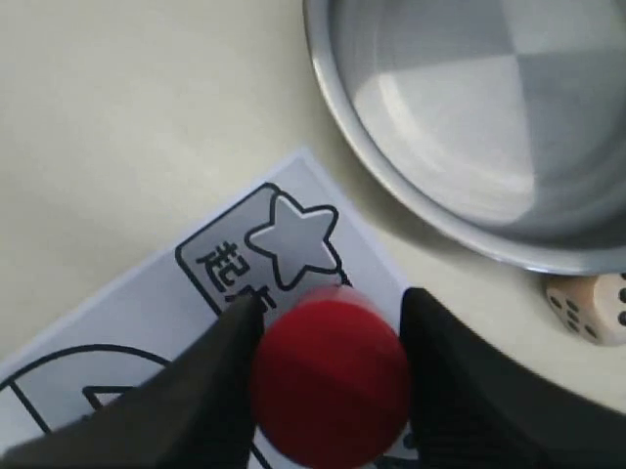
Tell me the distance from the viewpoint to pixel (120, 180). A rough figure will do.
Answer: About 19 cm.
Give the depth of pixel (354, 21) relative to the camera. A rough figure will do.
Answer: 20 cm from the camera.
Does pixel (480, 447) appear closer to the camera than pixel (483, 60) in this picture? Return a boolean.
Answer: true
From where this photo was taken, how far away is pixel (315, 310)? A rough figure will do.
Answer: I'd estimate 10 cm.
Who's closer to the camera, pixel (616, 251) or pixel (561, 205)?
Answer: That's pixel (616, 251).
